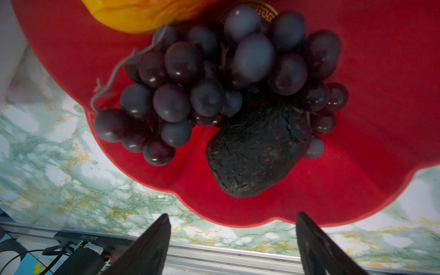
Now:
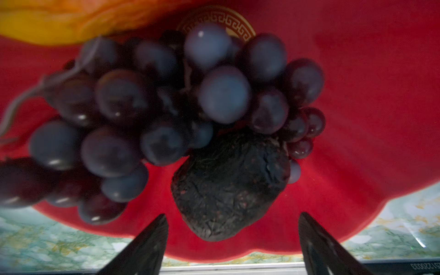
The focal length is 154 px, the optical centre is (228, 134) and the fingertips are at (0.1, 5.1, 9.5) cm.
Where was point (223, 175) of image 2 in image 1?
[249, 136]
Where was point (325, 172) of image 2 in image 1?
[349, 149]
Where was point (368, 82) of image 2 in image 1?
[394, 56]
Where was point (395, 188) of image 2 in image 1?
[424, 158]
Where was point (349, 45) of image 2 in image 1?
[373, 22]
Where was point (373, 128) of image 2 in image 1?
[401, 101]
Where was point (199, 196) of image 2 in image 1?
[229, 155]
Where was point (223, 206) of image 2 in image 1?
[249, 161]
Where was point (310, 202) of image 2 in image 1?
[333, 179]
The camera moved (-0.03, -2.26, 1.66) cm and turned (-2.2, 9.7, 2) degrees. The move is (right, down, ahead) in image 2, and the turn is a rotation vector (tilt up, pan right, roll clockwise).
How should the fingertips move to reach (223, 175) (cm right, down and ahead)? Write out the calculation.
Same point in image 1: (249, 136)
Lens distortion: small
With the camera's turn undone = (249, 136) rotated by (2.2, -9.7, -2) degrees = (223, 130)
Disparity in y = 130 - 175 = -45 px
Pixels from centre = 130 - 134 = -4 px
Depth = (focal length * move down - pixels from centre * move ahead) / disparity = (154 * (-2.26) - (-4) * 1.66) / (-45) = (-348.04 - (-6.64)) / (-45) = -341.4 / (-45) = 7.6 cm
Right of the camera = (x - centre x) * depth / focal length = (223 - 228) * 7.6 / 154 = -0.2 cm
Down from the camera = (y - centre y) * depth / focal length = (175 - 134) * 7.6 / 154 = 2.0 cm
Offset = (right, down, depth) - fingertips = (-0.2, 2.0, 7.6) - (0.1, 5.1, 9.5) = (-0.3, -3.1, -1.9) cm
Would closing now pinch that exact spot? no
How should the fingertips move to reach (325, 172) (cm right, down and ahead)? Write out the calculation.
Same point in image 1: (349, 149)
Lens distortion: small
With the camera's turn undone = (349, 149) rotated by (2.2, -9.7, -2) degrees = (312, 138)
Disparity in y = 138 - 172 = -34 px
Pixels from centre = 138 - 134 = 4 px
Depth = (focal length * move down - pixels from centre * move ahead) / disparity = (154 * (-2.26) - 4 * 1.66) / (-34) = (-348.04 - 6.64) / (-34) = -354.68 / (-34) = 10.4 cm
Right of the camera ~ 6.5 cm
Down from the camera ~ 2.4 cm
Offset = (right, down, depth) - fingertips = (6.5, 2.4, 10.4) - (0.1, 5.1, 9.5) = (6.4, -2.7, 0.9) cm
Would closing now pinch that exact spot? no
